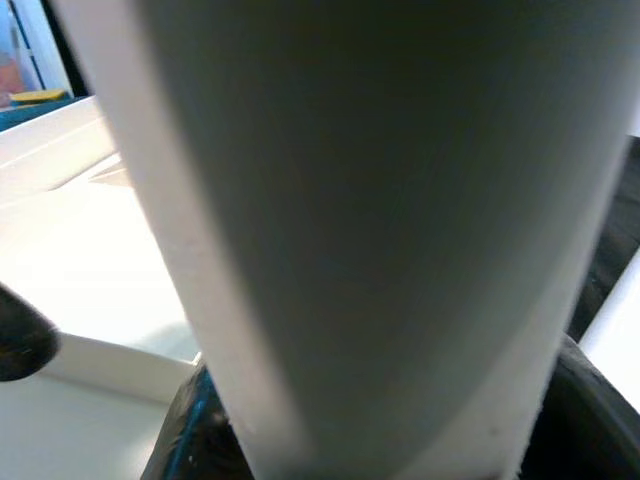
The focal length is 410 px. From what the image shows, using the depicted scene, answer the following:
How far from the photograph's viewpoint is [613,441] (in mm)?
56

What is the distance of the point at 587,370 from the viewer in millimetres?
63

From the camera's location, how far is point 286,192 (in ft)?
0.147

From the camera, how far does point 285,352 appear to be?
0.174 feet

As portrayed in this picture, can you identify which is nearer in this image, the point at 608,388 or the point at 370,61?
the point at 370,61

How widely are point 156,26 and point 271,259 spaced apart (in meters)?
0.028

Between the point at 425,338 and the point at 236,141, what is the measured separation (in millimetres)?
33

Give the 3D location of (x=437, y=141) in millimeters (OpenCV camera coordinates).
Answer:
(12, -10, 43)

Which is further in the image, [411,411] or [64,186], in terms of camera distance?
[64,186]

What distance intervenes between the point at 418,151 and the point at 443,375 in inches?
1.22

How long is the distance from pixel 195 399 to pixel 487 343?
44mm

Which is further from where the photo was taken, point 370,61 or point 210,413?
point 210,413

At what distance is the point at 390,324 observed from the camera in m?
0.050

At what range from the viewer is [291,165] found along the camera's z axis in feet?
0.143

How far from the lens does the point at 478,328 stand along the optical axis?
0.053 meters

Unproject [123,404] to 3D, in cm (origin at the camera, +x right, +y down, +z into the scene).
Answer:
(-7.7, 6.7, 15.8)

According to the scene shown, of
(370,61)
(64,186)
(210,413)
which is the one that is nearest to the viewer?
(370,61)

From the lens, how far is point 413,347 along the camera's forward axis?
52 millimetres

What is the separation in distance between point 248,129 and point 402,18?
1.9 centimetres

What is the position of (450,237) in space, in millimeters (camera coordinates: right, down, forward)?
(15, 0, 47)

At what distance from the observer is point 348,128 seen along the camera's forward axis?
0.041 metres

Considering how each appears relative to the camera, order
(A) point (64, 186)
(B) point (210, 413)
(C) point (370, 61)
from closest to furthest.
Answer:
(C) point (370, 61) → (B) point (210, 413) → (A) point (64, 186)
